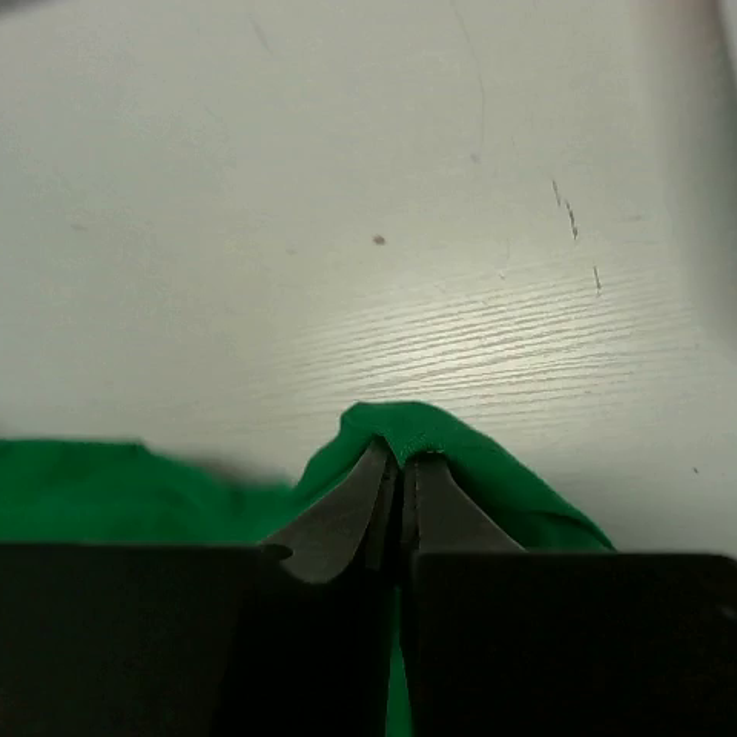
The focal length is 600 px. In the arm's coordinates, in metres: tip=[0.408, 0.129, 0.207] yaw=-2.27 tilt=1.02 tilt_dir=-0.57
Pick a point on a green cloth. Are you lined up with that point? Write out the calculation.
Green cloth: pixel (8, 490)
Spot straight below the gripper: (494, 449)
Offset right in the picture: about -0.300 m
Offset up in the picture: about -0.029 m
Picture right, in the arm's axes = (cos(yaw), sin(yaw)) = (cos(-2.27), sin(-2.27)) = (-0.644, -0.765)
Picture up, in the arm's axes = (-sin(yaw), cos(yaw)) = (0.765, -0.644)
Move = offset right * picture right + offset up * picture up = -0.300 * (-0.644, -0.765) + (-0.029) * (0.765, -0.644) = (0.171, 0.248) m
New position = tip + move = (0.408, 0.129) + (0.171, 0.248) = (0.579, 0.377) m
Distance to move = sqrt(0.171^2 + 0.248^2) = 0.301 m
Lined up (within 0.02 m)? 0.301 >= 0.02, so no
